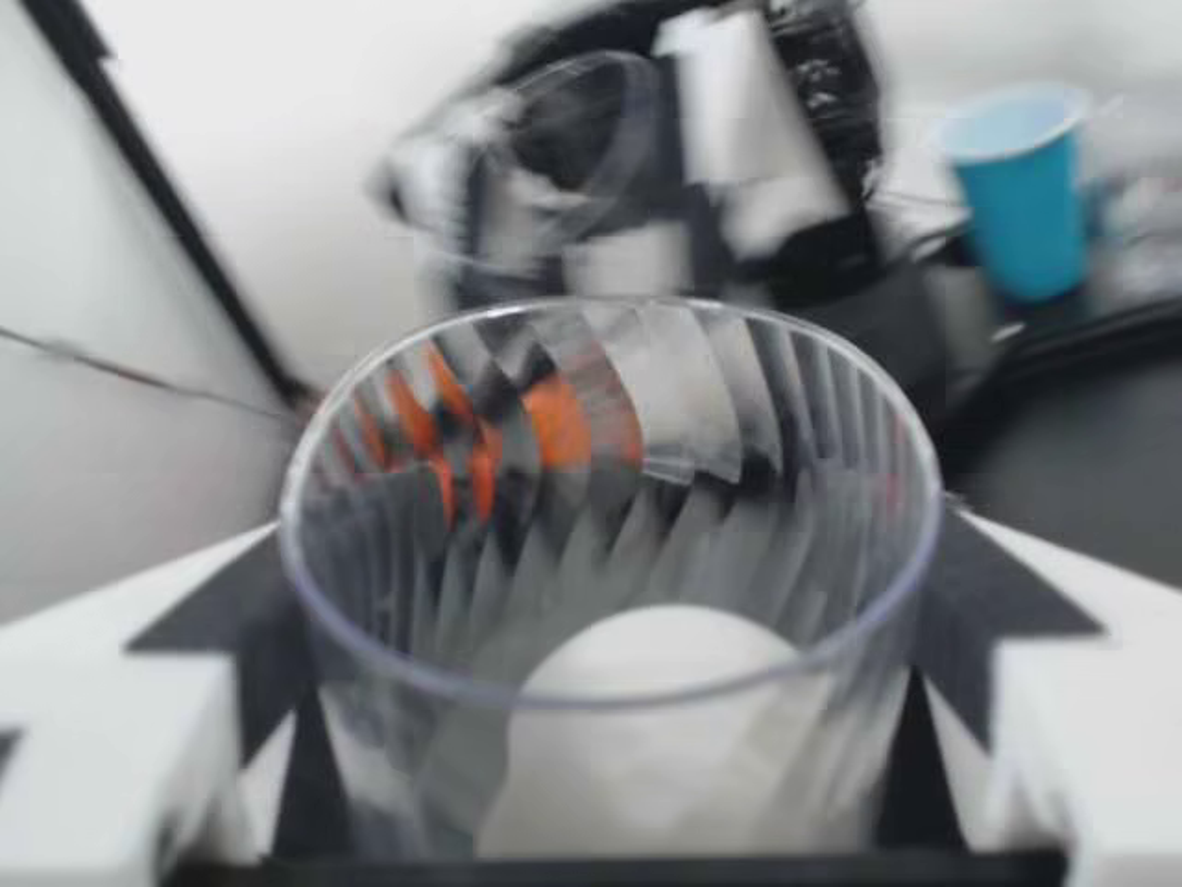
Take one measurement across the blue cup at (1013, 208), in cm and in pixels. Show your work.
True size ≈ 13.2 cm
Endpoints: (1013, 89), (1013, 300)
Size in pixels = 300 - 89 = 211 px
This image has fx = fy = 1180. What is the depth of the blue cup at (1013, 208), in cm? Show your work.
Distance from the camera = focal length · true size / size in pixels = 1180 · 13.2 / 211 = 73.8 cm
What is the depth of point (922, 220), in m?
0.844
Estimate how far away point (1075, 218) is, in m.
0.723
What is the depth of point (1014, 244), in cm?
72.6
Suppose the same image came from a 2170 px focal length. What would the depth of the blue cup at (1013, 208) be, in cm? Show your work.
Distance from the camera = focal length · true size / size in pixels = 2170 · 13.2 / 211 = 135.8 cm
